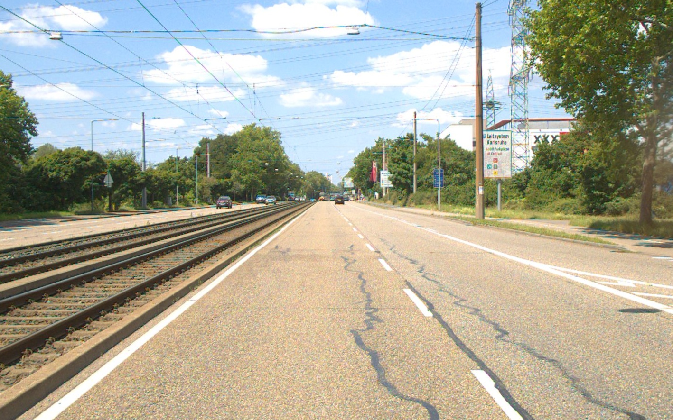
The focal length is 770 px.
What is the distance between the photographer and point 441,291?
40.8ft

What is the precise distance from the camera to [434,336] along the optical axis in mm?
8444

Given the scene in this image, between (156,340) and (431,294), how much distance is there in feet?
17.3

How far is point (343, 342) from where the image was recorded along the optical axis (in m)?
8.14

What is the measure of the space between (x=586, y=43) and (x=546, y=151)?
42911 millimetres

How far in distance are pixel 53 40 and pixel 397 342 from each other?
31.7 m

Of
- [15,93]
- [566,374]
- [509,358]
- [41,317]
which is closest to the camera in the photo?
[566,374]

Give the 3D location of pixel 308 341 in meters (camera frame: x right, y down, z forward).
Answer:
(-0.30, 1.33, 8.13)

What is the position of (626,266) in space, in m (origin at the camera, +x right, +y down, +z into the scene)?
(6.37, 1.18, 16.74)

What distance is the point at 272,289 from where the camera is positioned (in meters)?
12.5

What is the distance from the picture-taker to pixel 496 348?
780cm

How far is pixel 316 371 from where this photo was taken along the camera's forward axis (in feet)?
22.1

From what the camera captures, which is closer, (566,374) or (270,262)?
(566,374)

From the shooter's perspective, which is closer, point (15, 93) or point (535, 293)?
point (535, 293)

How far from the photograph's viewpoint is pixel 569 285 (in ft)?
43.4

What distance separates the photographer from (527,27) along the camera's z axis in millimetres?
28300

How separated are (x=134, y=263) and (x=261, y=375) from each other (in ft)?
42.4

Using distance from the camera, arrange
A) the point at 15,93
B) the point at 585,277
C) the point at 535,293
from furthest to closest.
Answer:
the point at 15,93 > the point at 585,277 > the point at 535,293

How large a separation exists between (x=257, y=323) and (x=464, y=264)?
8764 millimetres

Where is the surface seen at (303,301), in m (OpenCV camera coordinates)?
(-0.48, 1.26, 11.14)

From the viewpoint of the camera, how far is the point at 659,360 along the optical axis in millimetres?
7265

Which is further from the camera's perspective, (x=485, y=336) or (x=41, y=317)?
(x=41, y=317)

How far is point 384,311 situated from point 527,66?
23.1 m
